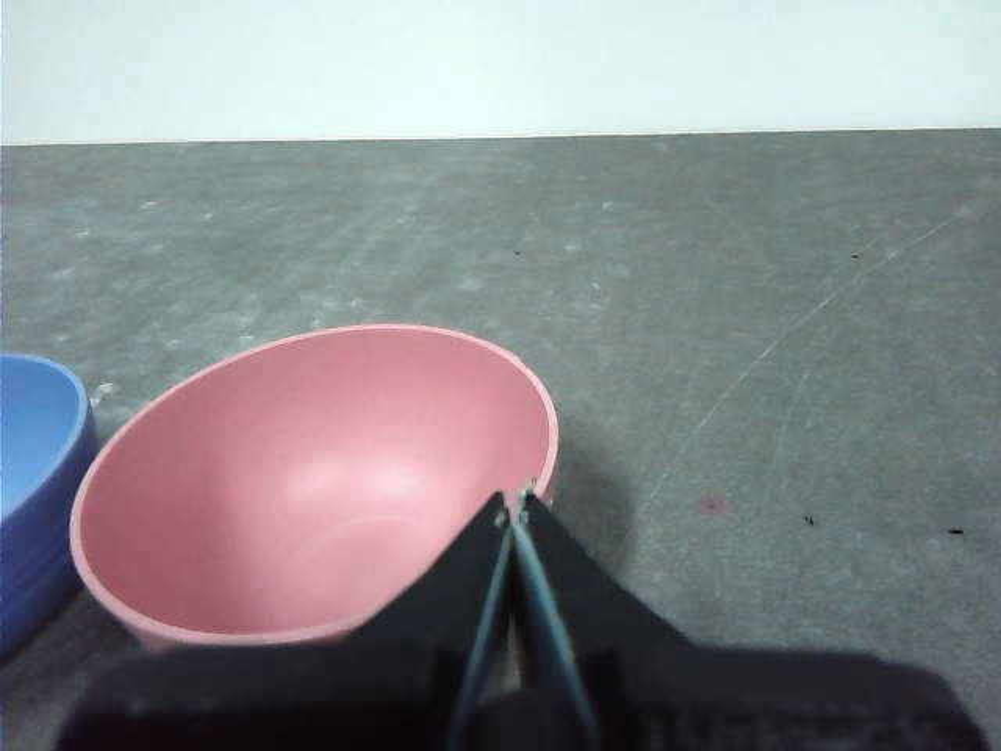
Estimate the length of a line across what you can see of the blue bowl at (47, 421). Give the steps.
True span ≈ 9.5 cm
Opposite edges: (49, 360), (49, 610)
Span in pixels = 610 - 360 = 250 px
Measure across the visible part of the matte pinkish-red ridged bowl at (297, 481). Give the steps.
True span ≈ 14.6 cm
Opposite edges: (114, 614), (492, 344)
Span in pixels = √((492 - 114)² + (614 - 344)²) = 465 px
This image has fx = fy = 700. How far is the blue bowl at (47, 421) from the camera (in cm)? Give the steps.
Depth = focal length · true span / span in pixels = 700 · 9.5 / 250 = 26.6 cm
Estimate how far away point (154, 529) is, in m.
0.239
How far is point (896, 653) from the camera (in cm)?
23.2
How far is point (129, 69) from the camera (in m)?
0.790
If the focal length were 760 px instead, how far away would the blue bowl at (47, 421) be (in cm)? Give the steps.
Depth = focal length · true span / span in pixels = 760 · 9.5 / 250 = 28.9 cm
